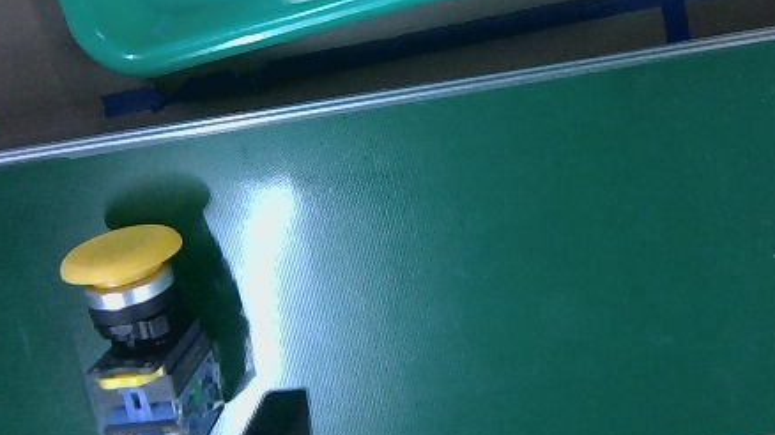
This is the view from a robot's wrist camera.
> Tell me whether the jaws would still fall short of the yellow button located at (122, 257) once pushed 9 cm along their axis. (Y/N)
Y
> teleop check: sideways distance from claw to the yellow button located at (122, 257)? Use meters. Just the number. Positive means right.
-0.138
